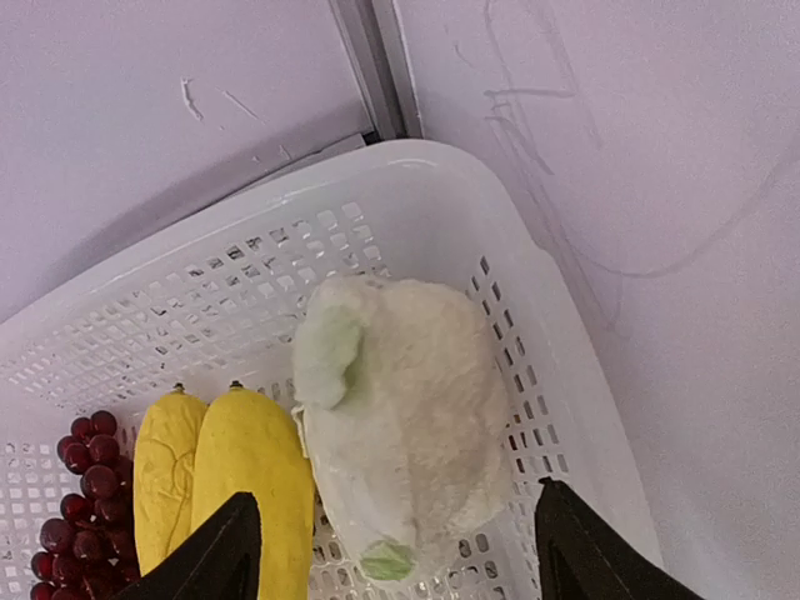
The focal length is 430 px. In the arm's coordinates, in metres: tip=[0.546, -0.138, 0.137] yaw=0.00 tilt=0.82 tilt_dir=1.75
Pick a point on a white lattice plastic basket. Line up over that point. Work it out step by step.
White lattice plastic basket: at (198, 305)
Spot straight below the gripper: (416, 497)
Error right in the picture ≈ -0.104 m
Error up in the picture ≈ 0.079 m
Picture right, in the arm's axes = (cos(yaw), sin(yaw)) = (cos(0.00), sin(0.00)) = (1.000, 0.000)
Picture up, in the arm's axes = (-sin(yaw), cos(yaw)) = (0.000, 1.000)
Move = error right × picture right + error up × picture up = -0.104 × (1.000, 0.000) + 0.079 × (0.000, 1.000) = (-0.104, 0.079) m
Target = tip + move = (0.546, -0.138) + (-0.104, 0.079) = (0.442, -0.059) m
Length of the move = √((-0.104)² + 0.079²) = 0.131 m
Lined up already (within 0.02 m)? 0.131 ≥ 0.02, so no
